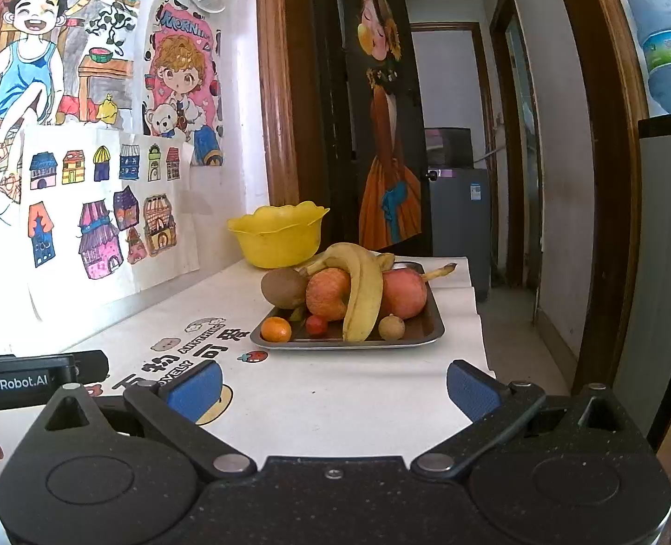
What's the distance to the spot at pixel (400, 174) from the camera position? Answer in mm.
1358 mm or so.

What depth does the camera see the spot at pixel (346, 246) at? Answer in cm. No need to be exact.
I'd estimate 41 cm.

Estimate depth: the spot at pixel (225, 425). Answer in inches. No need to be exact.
It's about 9 in away.

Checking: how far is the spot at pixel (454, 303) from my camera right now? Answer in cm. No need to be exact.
The depth is 43 cm.

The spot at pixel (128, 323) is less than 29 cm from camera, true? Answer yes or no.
no

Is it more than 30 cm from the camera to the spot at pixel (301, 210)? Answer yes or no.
yes

